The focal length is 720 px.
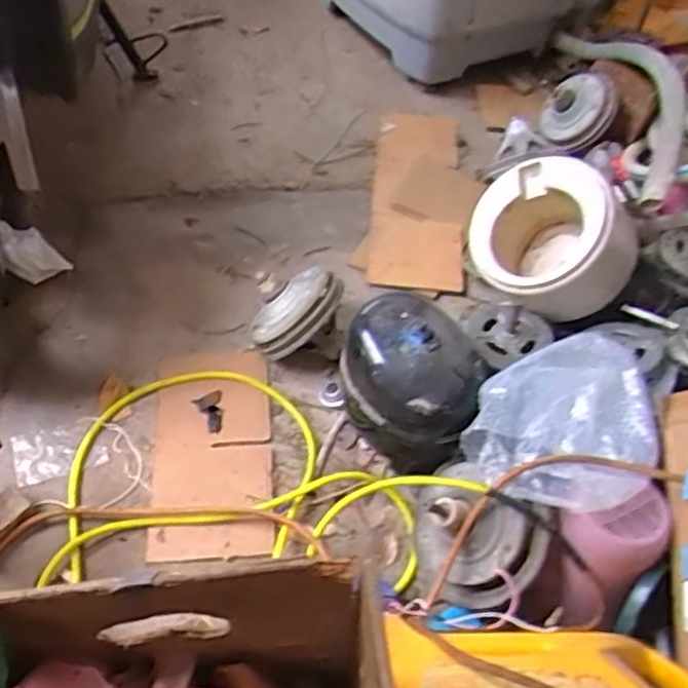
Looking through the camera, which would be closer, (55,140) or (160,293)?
(160,293)

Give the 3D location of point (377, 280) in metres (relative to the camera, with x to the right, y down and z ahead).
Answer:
(0.052, -0.098, 1.107)

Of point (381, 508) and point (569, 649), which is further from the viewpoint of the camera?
point (381, 508)

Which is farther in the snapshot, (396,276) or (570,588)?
(396,276)

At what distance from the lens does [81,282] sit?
1.029 m

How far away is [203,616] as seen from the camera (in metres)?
0.460

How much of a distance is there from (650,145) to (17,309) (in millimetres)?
1095

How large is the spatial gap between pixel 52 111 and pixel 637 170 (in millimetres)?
958

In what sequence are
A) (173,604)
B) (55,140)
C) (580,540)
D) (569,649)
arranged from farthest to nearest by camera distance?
(55,140) > (580,540) > (569,649) > (173,604)

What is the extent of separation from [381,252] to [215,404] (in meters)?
0.384

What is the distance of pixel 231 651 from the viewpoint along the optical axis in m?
0.501

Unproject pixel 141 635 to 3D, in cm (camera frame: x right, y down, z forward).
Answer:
(-13.2, 18.9, 46.5)

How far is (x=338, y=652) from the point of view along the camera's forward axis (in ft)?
1.682

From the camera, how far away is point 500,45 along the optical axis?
5.531 feet

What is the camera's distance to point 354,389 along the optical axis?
0.827m

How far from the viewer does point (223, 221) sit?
1157mm

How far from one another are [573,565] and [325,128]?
915mm

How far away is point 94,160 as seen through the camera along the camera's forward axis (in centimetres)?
117.1

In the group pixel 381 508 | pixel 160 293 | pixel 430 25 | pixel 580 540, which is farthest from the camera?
pixel 430 25

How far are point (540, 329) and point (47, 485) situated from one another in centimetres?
63.9

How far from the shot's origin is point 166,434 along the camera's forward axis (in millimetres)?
889

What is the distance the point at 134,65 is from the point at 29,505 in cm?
85.0

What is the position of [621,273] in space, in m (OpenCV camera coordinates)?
(0.359, -0.091, 0.927)
